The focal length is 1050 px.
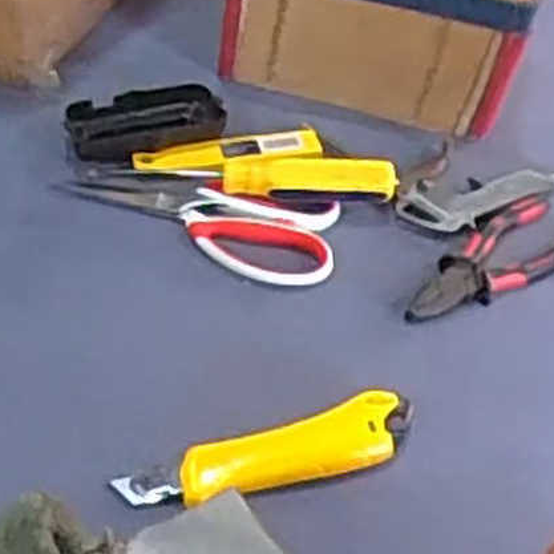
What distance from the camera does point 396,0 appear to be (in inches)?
28.52

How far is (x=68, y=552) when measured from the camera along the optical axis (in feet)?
1.144

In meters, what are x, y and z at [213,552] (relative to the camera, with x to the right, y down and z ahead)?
(-0.022, 0.090, 0.357)

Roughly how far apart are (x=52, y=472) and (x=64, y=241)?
0.538 ft

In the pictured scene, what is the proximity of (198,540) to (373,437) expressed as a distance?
24.6cm

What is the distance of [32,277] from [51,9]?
0.218m

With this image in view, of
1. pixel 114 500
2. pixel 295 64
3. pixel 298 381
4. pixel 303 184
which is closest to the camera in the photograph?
pixel 114 500

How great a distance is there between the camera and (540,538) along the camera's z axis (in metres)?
0.598

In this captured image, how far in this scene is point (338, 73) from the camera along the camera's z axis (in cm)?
77.9

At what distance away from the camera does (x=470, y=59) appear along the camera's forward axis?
74.1 cm

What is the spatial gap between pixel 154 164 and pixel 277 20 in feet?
0.457

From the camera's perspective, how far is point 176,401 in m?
0.598

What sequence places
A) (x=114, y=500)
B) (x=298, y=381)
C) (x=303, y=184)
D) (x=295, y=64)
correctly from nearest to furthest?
1. (x=114, y=500)
2. (x=298, y=381)
3. (x=303, y=184)
4. (x=295, y=64)

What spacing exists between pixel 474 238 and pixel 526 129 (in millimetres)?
130

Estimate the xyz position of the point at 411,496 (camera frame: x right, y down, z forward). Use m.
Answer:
(0.071, 0.117, 0.593)

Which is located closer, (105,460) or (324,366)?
(105,460)

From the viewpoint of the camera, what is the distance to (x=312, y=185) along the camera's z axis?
70.4 centimetres

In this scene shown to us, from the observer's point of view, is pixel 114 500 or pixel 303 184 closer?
pixel 114 500

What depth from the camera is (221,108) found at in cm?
75.1

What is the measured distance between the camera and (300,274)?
67.5 cm

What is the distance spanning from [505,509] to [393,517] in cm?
6.4

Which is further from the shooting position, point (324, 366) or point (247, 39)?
point (247, 39)

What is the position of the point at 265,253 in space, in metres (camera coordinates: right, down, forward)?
(-0.008, -0.016, 0.683)
